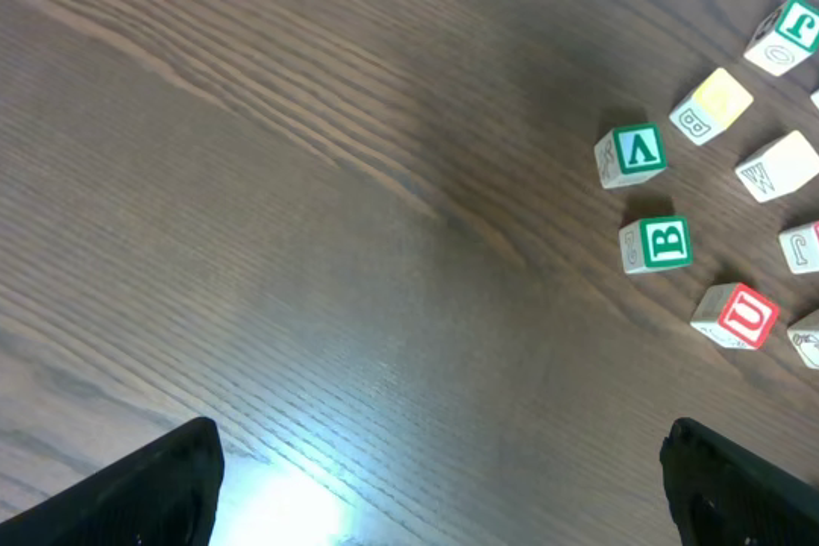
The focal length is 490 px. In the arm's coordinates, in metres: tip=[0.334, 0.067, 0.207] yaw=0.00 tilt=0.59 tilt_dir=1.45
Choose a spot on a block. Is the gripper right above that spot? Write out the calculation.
Block: at (716, 103)
Spot straight below the gripper: (411, 373)
Offset right in the image ~ 0.188 m
Offset up in the image ~ 0.167 m
Image right, in the arm's axes = (cos(yaw), sin(yaw)) = (cos(0.00), sin(0.00)) = (1.000, 0.000)
Image up, in the arm's axes = (-sin(yaw), cos(yaw)) = (0.000, 1.000)
Move = offset right * image right + offset up * image up = 0.188 * (1.000, 0.000) + 0.167 * (0.000, 1.000) = (0.188, 0.167) m
New position = tip + move = (0.334, 0.067) + (0.188, 0.167) = (0.522, 0.234) m
Length of the move = sqrt(0.188**2 + 0.167**2) = 0.251 m
Lined up (within 0.02 m)? 0.251 >= 0.02, so no
